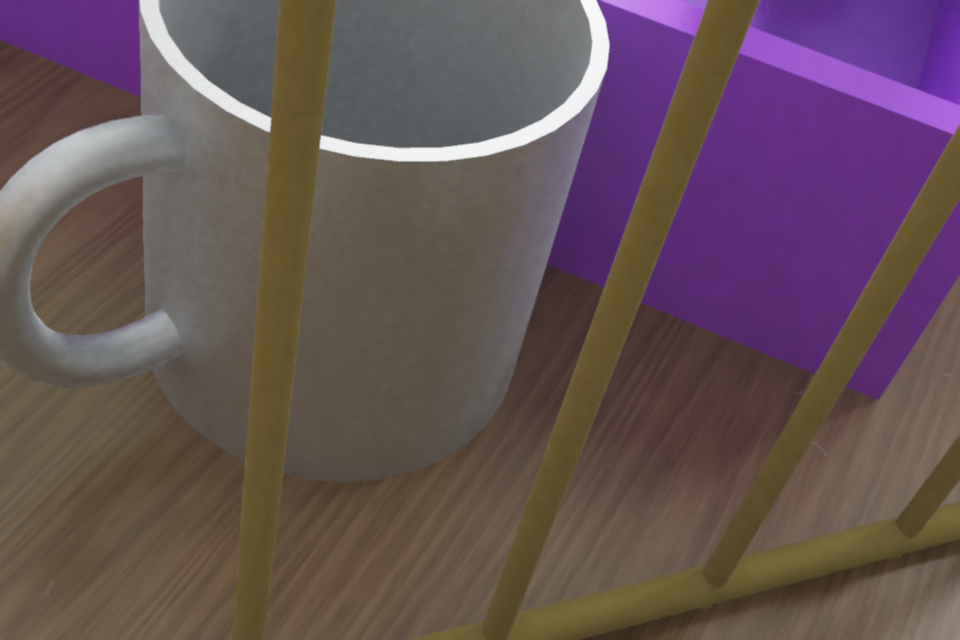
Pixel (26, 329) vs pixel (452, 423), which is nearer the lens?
Pixel (26, 329).
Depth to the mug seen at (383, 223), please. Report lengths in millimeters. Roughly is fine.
It's roughly 213 mm from the lens.
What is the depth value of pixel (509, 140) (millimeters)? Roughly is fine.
It's 211 mm away.
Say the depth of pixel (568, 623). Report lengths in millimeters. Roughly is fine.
245 mm, roughly.
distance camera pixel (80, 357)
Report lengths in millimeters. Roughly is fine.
The camera is 241 mm from pixel (80, 357).
